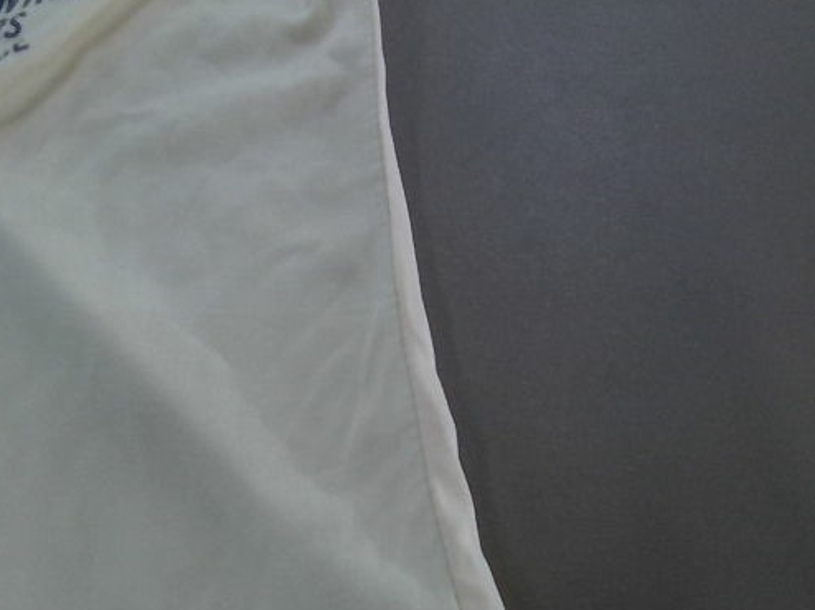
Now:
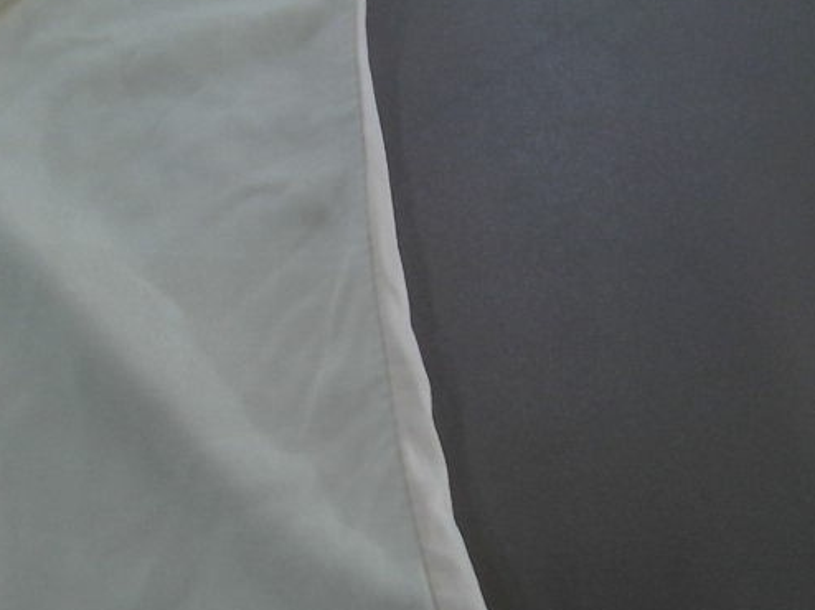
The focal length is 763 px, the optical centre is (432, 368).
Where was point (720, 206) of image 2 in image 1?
[720, 249]
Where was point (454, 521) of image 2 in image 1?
[481, 553]
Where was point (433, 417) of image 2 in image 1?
[459, 457]
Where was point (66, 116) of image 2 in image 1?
[117, 187]
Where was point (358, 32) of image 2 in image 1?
[379, 97]
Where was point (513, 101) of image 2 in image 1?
[524, 156]
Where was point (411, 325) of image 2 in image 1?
[436, 371]
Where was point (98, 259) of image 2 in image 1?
[151, 320]
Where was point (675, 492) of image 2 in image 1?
[684, 520]
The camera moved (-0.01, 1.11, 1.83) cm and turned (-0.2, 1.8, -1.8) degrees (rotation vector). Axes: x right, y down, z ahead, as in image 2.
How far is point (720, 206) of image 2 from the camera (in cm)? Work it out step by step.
Match in image 1: (720, 249)
Lens distortion: small
With the camera's turn undone = (720, 249) rotated by (0.2, -1.8, 1.8) degrees = (697, 256)
Parallax in y = 256 - 206 = 50 px
Pixels from centre = 256 - 368 = -112 px
Depth = (focal length * move down - pixels from centre * move ahead) / parallax = (763 * 1.11 - (-112) * 1.83) / 50 = (846.93 - (-204.96)) / 50 = 1051.89 / 50 = 21.0 cm
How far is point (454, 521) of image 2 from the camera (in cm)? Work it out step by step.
Match in image 1: (481, 553)
Lens distortion: small
With the camera's turn undone = (481, 553) rotated by (0.2, -1.8, 1.8) degrees = (451, 551)
Parallax in y = 551 - 521 = 30 px
Pixels from centre = 551 - 368 = 183 px
Depth = (focal length * move down - pixels from centre * move ahead) / parallax = (763 * 1.11 - 183 * 1.83) / 30 = (846.93 - 334.89) / 30 = 512.04 / 30 = 17.1 cm
